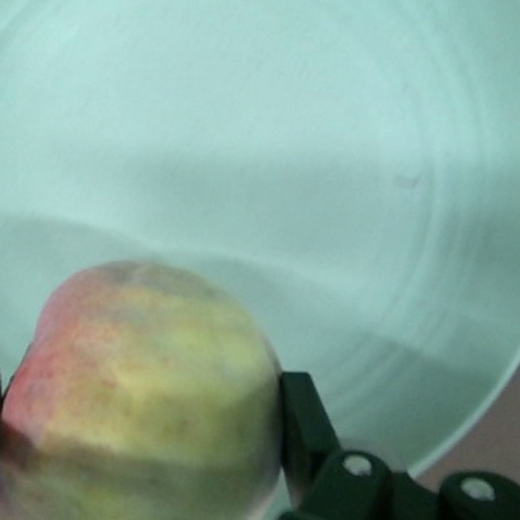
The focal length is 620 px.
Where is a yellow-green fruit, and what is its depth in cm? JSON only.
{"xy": [140, 436], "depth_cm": 11.6}
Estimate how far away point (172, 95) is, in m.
0.20
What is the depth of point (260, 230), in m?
0.21
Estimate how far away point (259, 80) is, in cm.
20.1
